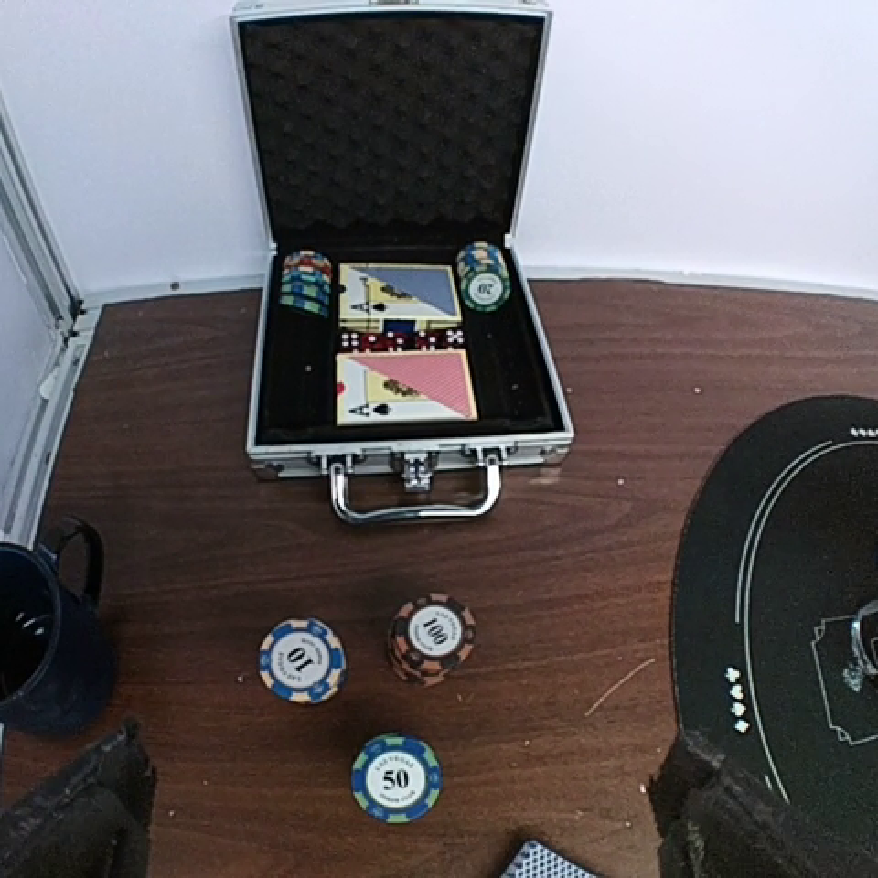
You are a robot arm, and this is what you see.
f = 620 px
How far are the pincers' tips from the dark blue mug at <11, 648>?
0.323 meters
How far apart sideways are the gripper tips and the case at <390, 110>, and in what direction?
left by 0.009 meters
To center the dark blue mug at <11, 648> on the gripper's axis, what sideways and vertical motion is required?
left by 0.234 meters, down by 0.146 meters
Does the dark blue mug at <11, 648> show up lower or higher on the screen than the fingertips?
higher
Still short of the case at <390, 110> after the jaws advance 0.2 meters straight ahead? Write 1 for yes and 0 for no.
1
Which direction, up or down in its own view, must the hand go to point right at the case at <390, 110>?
up
